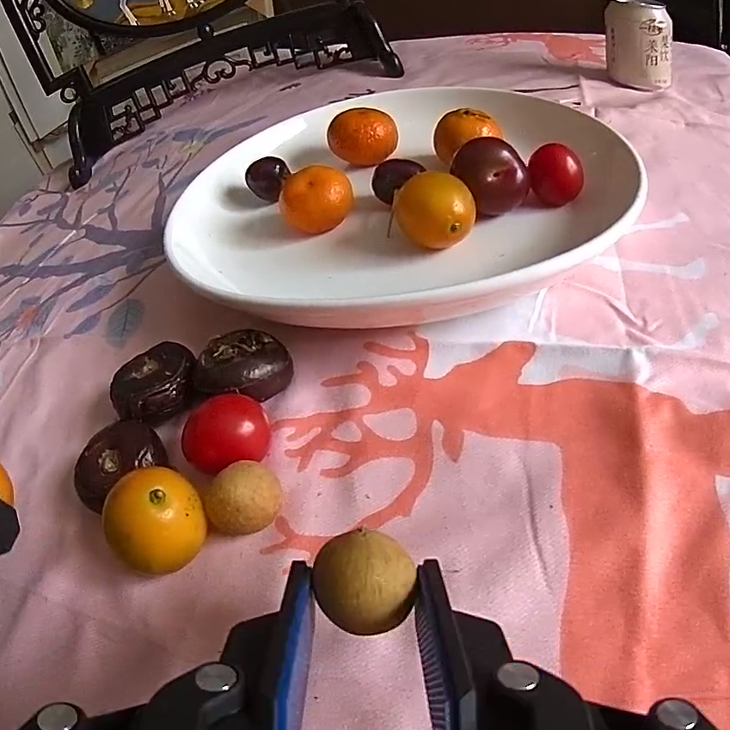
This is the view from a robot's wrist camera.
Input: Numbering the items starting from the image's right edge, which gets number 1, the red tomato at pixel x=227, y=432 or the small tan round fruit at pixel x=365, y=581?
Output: The small tan round fruit
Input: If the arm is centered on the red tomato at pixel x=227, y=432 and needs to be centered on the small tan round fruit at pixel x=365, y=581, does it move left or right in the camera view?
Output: Right
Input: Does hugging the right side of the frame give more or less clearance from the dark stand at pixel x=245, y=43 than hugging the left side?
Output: More
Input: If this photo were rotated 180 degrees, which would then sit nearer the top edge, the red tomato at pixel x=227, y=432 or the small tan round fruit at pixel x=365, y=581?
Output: The small tan round fruit
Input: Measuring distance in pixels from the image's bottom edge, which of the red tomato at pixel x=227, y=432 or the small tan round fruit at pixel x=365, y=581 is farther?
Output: The red tomato
